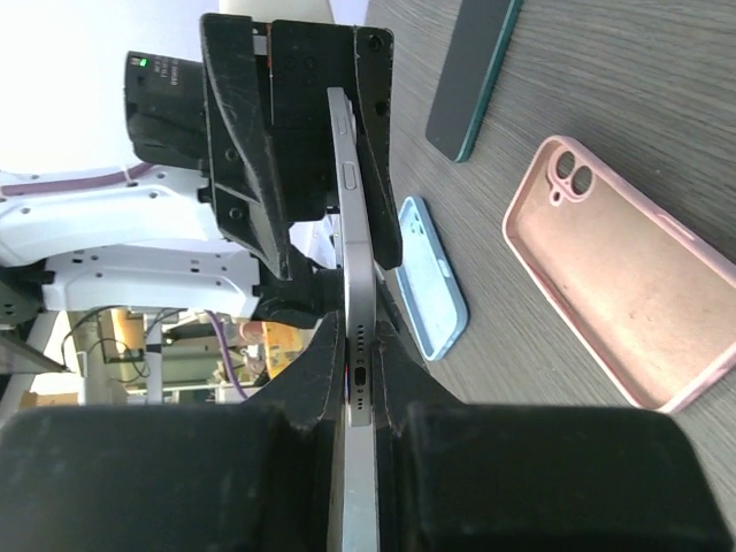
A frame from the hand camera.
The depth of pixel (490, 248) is 33.4 centimetres.
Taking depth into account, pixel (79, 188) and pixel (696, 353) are 40.9 centimetres apart.
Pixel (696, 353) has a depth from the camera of 19.1 centimetres.
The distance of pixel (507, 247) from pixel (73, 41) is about 61.5 centimetres.
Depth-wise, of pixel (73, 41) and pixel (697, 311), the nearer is pixel (697, 311).
